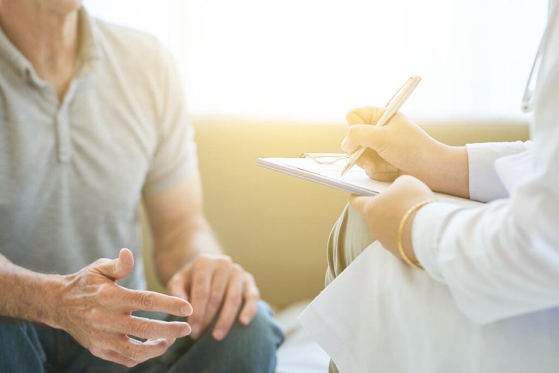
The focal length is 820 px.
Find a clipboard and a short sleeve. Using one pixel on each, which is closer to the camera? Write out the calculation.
Clipboard: pixel (333, 178), depth ≈ 92.5 cm
Short sleeve: pixel (170, 131), depth ≈ 150.7 cm
Depths: 92.5 < 150.7
Closer to the camera: clipboard
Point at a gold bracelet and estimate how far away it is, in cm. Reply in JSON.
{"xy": [401, 232], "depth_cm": 85.8}
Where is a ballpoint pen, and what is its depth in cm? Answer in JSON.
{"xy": [387, 114], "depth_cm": 99.2}
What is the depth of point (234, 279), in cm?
127.0
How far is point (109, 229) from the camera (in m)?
1.38
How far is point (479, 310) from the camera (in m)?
0.81
